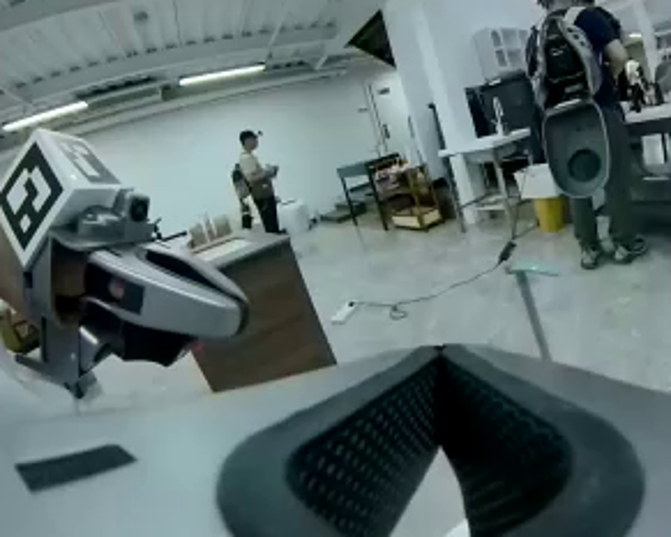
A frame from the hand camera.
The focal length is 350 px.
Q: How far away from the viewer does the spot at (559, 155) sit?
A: 53.1 inches.
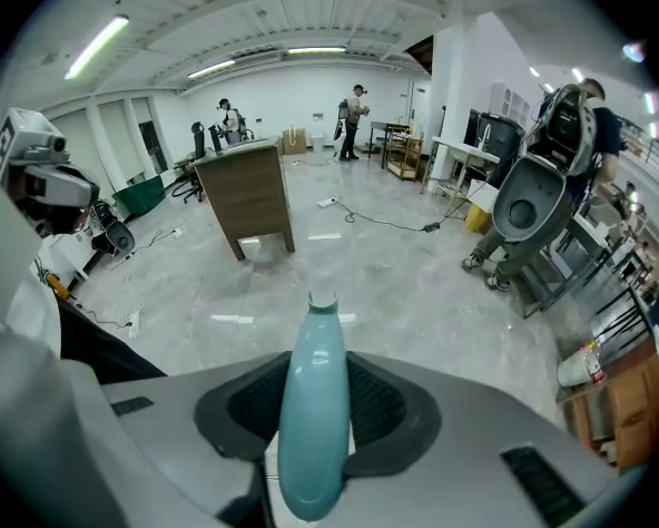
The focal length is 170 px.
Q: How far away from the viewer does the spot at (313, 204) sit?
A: 72.2 inches.
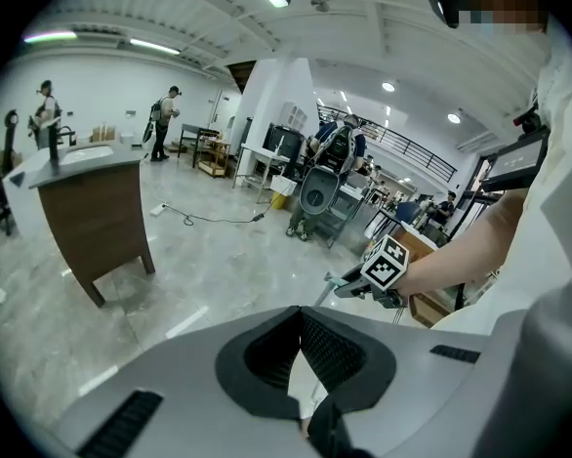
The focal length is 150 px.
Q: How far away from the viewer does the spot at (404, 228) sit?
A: 57.3 inches.
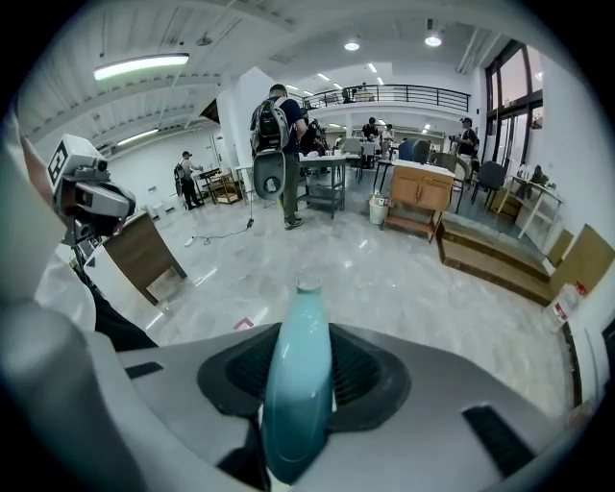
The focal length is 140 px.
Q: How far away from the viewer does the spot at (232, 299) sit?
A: 40.4 inches.
